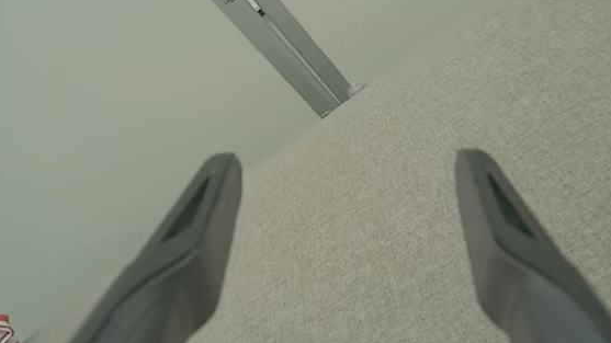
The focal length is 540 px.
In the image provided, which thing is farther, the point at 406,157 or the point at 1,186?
the point at 1,186

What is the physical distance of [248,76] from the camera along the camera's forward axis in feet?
2.737

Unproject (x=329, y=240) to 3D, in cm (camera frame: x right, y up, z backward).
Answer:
(1.7, -4.6, -36.4)

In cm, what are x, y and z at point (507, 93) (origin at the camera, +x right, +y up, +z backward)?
(13.3, 5.1, -34.6)

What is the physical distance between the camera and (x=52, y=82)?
32.56 inches

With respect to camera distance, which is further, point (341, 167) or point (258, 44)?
point (258, 44)

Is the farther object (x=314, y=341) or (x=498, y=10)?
(x=498, y=10)

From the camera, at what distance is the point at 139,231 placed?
38.10 inches

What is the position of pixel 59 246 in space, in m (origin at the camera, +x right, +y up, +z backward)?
(-0.438, -0.132, -0.989)

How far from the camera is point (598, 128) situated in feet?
0.907

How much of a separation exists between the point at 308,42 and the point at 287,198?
43.5 cm

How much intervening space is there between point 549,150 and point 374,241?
0.376ft

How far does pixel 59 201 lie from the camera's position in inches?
36.98

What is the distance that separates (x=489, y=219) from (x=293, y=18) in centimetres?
75.2

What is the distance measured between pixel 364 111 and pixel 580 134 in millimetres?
221

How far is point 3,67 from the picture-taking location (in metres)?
0.811

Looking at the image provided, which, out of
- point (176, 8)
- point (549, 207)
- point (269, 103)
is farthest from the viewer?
point (269, 103)

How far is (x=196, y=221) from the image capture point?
0.294ft

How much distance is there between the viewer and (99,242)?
98.8 cm

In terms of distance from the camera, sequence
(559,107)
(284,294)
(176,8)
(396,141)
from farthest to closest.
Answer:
(176,8), (396,141), (284,294), (559,107)

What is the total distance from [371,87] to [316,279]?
0.777 feet

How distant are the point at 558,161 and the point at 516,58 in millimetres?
118

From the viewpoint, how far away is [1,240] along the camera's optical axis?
38.41 inches
